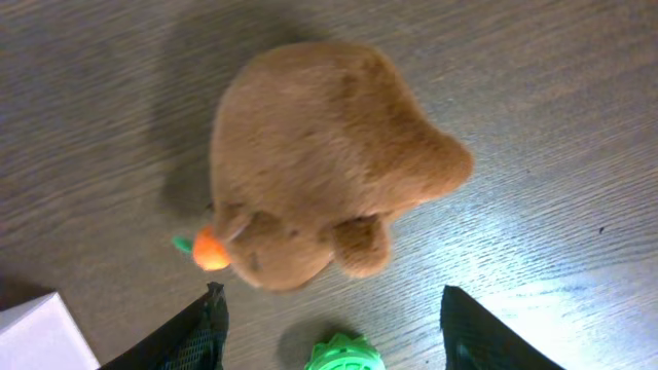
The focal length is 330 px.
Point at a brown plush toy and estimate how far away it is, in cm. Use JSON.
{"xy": [332, 157], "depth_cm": 11.7}
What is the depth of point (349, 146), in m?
0.12
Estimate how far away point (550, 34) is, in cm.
19.5
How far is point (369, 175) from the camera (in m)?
0.11
